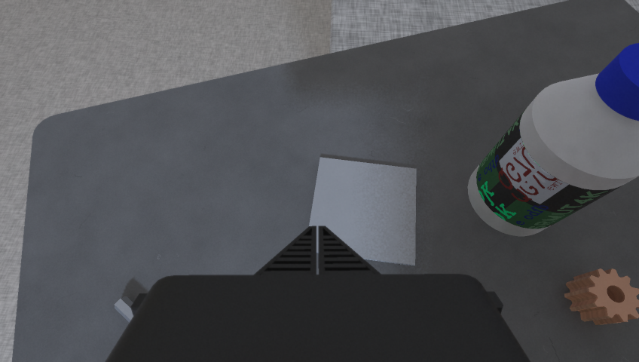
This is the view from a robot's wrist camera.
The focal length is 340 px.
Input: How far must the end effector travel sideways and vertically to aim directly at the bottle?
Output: 11.1 cm right and 2.4 cm up, roughly.
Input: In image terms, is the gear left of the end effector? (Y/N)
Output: N
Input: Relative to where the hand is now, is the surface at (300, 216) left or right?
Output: The surface at (300, 216)? left.
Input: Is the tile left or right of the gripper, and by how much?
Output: 3.4 cm right.
